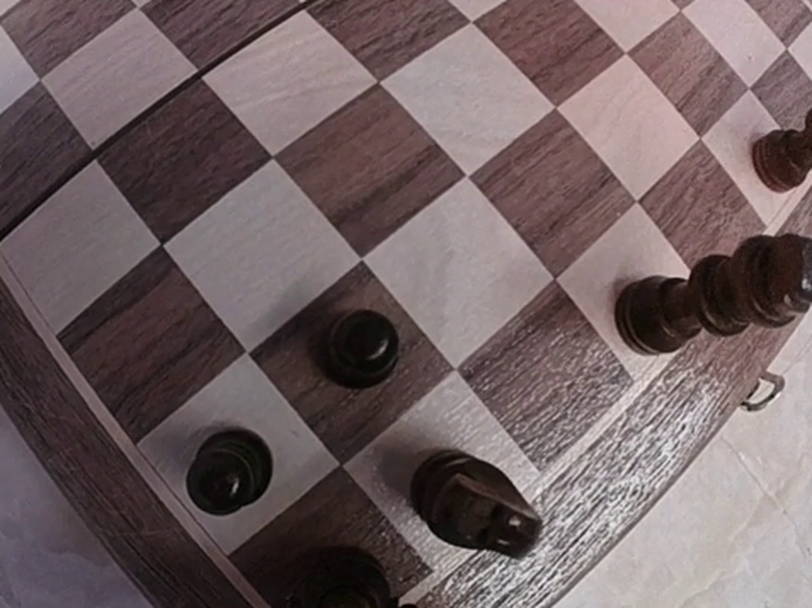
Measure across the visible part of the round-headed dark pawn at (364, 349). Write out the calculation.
True size ≈ 1.2 cm
Edge pixels: (327, 349), (399, 349)
Size in the image = 399 − 327 = 72 px
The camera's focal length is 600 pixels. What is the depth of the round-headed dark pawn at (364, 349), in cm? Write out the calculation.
Distance from the camera = focal length × true size / size in the image = 600 × 1.2 / 72 = 10.0 cm
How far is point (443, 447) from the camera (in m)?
0.122
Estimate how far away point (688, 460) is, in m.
0.123
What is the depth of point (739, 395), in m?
0.125
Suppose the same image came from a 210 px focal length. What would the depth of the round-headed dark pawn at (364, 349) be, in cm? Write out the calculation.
Distance from the camera = focal length × true size / size in the image = 210 × 1.2 / 72 = 3.5 cm
